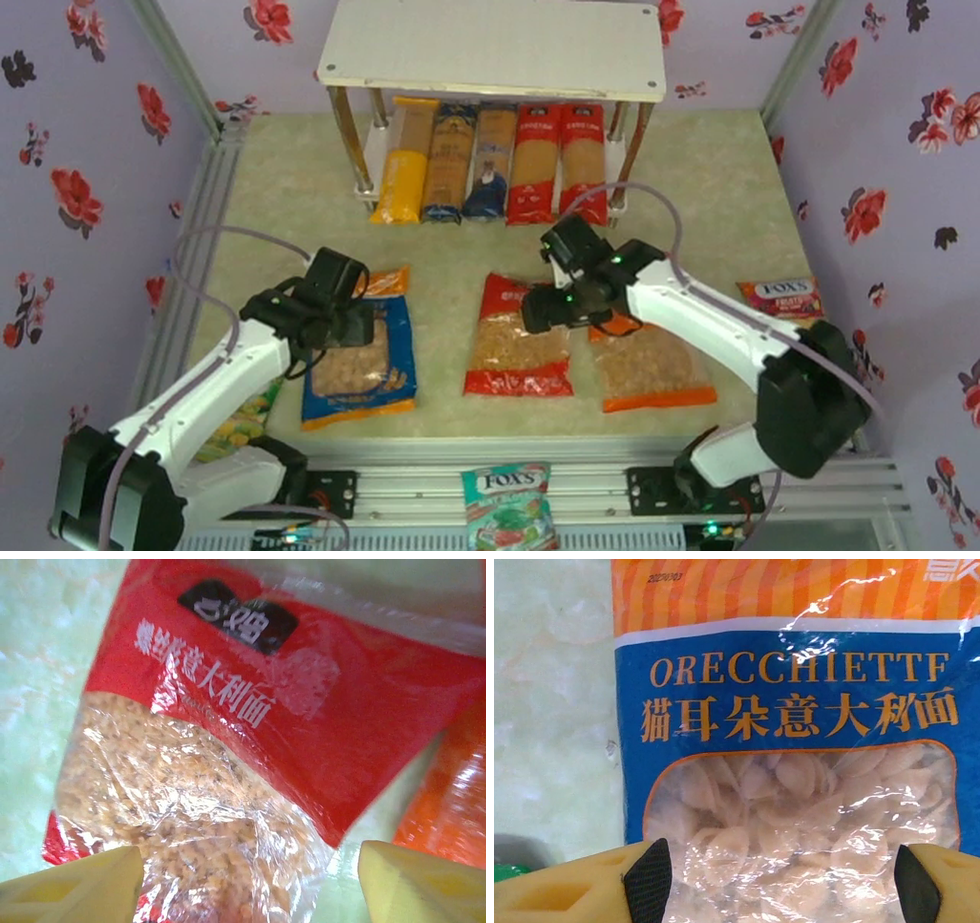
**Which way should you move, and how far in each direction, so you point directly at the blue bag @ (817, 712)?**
1.2 cm to the right, 0.6 cm up

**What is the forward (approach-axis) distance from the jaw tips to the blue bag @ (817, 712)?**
About 5.6 cm

